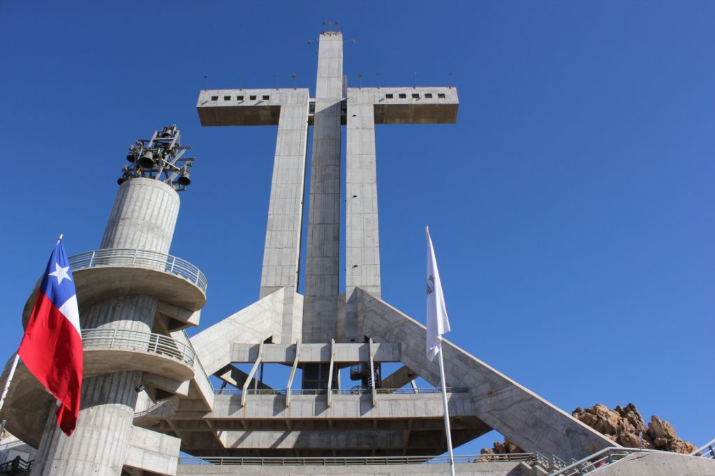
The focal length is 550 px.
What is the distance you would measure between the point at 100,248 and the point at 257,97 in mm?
25707

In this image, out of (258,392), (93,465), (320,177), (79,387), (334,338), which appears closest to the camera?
(79,387)

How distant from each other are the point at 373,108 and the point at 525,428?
86.4 feet

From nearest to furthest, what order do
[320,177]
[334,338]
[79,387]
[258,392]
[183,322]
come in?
[79,387] → [183,322] → [258,392] → [334,338] → [320,177]

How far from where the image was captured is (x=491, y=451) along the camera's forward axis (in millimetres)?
43594

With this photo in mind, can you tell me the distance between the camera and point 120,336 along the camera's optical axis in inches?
654

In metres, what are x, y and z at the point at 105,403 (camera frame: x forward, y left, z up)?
(16.53, 7.63, -5.01)

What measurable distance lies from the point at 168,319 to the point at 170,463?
16.2ft

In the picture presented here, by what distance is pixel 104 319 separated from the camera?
57.4ft

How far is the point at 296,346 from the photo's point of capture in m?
29.7

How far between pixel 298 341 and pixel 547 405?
1357cm

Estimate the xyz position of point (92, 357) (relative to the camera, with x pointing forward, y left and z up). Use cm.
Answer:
(1600, 775, -350)

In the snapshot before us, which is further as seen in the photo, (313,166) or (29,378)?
(313,166)

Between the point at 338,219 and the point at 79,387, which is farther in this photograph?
the point at 338,219

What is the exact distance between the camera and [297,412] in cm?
2488

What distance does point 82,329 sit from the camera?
56.7 feet

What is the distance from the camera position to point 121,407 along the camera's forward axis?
1681 centimetres

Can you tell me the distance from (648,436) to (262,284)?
29.7m

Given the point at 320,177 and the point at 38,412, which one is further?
the point at 320,177

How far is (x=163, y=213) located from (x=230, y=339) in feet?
37.3

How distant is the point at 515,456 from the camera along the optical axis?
2228 centimetres

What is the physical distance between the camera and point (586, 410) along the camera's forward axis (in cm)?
4206

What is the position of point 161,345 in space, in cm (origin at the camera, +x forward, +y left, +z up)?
(1731, 620, -339)
